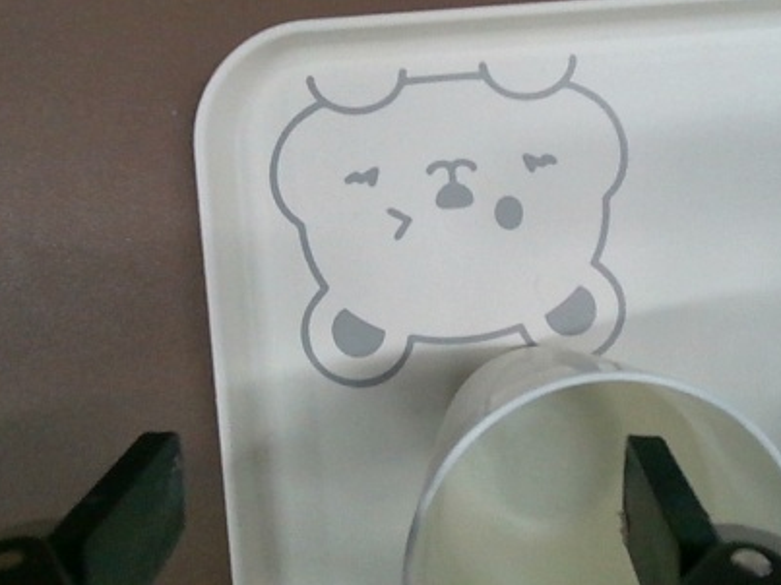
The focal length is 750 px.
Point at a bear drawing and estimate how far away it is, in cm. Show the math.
Pixel: (444, 214)
Opposite edges: (296, 231), (610, 211)
Apparent size = sqrt((610 - 296)**2 + (231 - 211)**2) = 315 px
Physical size ~ 9.1 cm
Distance from the camera = focal length * physical size / apparent size = 750 * 9.1 / 315 = 21.7 cm
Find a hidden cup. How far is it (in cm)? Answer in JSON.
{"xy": [599, 514], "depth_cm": 21.7}
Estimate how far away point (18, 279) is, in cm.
21.5
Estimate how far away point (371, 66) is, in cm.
21.8
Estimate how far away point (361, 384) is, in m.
0.22
